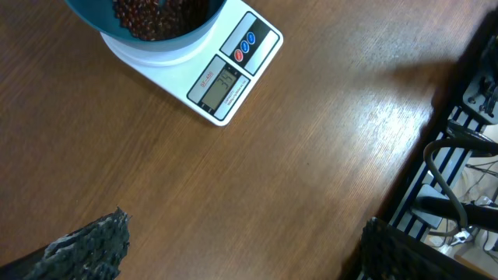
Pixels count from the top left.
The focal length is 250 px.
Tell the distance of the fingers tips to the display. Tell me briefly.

Something like 10.1 in.

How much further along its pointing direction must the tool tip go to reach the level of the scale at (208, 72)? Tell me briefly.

Looks like 9.9 in.

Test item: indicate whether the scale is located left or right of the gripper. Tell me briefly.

From what I can see, left.

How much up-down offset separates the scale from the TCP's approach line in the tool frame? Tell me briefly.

Approximately 0.3 in up.

